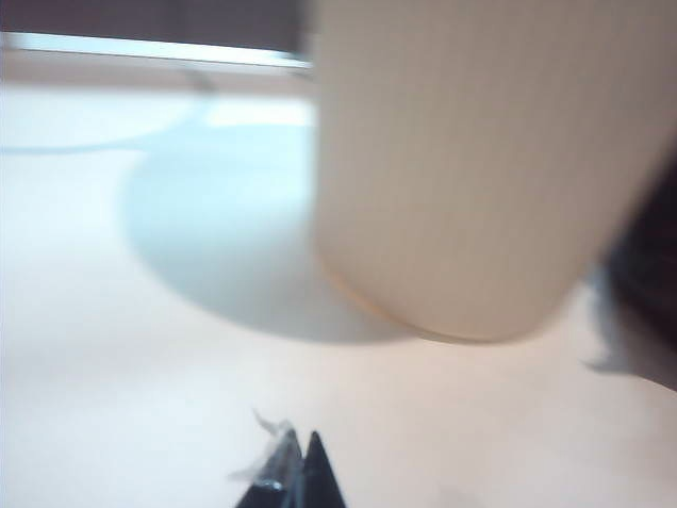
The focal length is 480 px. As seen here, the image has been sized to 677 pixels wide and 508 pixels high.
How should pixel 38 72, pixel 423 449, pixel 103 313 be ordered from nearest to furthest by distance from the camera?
pixel 423 449 → pixel 103 313 → pixel 38 72

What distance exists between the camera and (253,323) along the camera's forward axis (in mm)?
275

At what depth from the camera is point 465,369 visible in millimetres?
272

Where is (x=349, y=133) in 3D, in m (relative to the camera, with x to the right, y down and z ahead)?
(0.006, -0.060, 0.241)

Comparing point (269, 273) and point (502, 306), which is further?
point (269, 273)

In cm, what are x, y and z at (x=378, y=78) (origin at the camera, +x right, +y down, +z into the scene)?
(1.7, -7.7, 21.2)

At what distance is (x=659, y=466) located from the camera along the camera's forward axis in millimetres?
240

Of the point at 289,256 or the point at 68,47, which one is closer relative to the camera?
the point at 289,256

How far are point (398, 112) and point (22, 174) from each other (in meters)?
0.287

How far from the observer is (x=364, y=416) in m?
0.238

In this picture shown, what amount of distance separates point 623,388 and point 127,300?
0.947ft

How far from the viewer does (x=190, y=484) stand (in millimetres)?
201

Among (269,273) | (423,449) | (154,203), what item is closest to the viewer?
(423,449)

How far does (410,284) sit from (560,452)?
0.111 metres

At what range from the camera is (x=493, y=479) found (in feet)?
0.729

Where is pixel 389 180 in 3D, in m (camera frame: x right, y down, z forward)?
(0.025, -0.036, 0.236)

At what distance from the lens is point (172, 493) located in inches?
7.76

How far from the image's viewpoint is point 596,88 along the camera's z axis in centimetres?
18.5

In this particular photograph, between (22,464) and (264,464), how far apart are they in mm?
97

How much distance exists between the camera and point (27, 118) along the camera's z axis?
1.355 feet

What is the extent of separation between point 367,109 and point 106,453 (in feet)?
0.618

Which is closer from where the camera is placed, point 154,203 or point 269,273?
point 269,273

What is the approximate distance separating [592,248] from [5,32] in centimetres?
59.0
